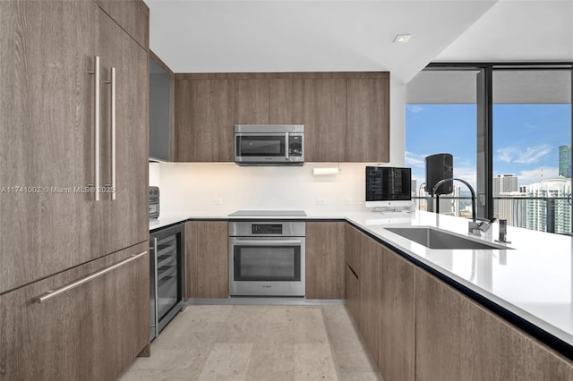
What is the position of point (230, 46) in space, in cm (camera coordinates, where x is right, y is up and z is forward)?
(-49, 128, 270)

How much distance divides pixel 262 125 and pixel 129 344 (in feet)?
7.57

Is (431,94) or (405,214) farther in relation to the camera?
(431,94)

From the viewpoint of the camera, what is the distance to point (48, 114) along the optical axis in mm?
1218

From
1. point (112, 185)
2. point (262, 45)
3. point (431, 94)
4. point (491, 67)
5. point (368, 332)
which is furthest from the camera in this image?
point (431, 94)

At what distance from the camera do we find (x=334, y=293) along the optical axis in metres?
3.08

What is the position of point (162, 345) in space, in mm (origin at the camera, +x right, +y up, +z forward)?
(-930, -1165, 2295)

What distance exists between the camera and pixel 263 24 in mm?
2318

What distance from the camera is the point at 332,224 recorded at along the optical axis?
3.07m

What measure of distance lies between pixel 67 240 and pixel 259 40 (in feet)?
6.81

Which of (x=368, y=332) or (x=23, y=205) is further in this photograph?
(x=368, y=332)

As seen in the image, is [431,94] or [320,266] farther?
[431,94]

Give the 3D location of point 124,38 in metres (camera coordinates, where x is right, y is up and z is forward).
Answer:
(-0.94, 0.88, 1.78)

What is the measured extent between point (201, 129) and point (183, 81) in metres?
0.57

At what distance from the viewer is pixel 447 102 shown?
15.7 feet

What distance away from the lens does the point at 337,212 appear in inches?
139

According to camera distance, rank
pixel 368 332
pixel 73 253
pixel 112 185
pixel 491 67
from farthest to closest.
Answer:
pixel 491 67 → pixel 368 332 → pixel 112 185 → pixel 73 253

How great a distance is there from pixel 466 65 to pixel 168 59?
3.39m

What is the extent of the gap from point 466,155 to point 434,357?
399 cm

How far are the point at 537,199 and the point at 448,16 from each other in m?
3.14

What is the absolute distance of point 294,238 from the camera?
3.08m

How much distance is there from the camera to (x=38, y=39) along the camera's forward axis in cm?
117

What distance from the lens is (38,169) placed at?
46.1 inches
